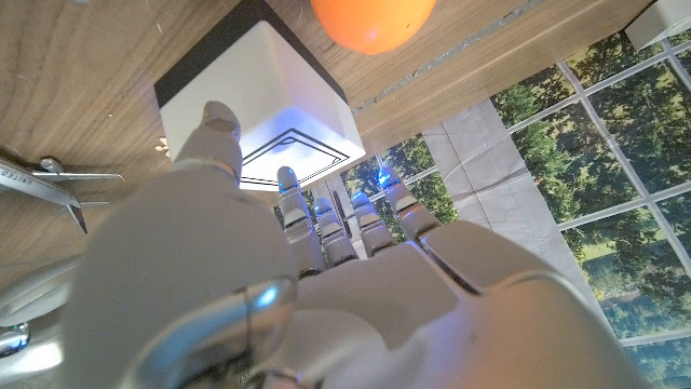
In this picture, how far from the camera is the silver toy airplane at pixel column 54, row 177? Measure in mm. Just the number. 239
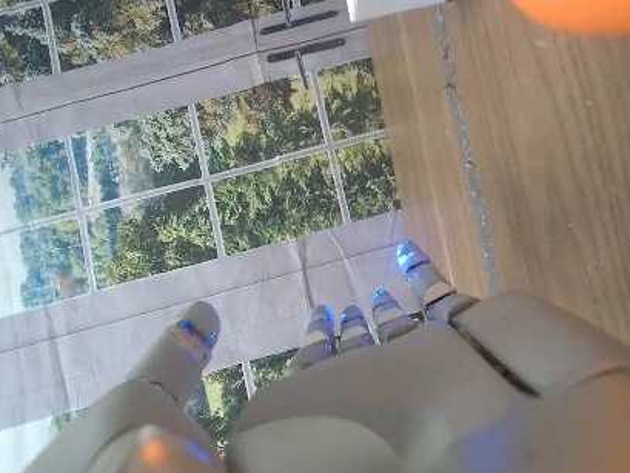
In this picture, how far from the camera is the spot at column 17, row 470? Measure in mm. Just the number. 505
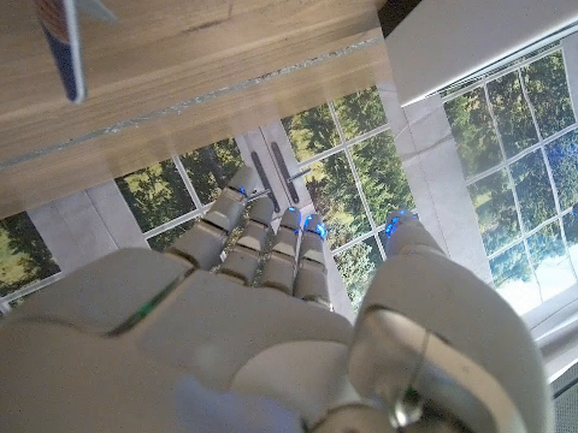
In this picture, how far from the camera is the block at pixel column 491, row 35? Measure in mm. Just the number. 163
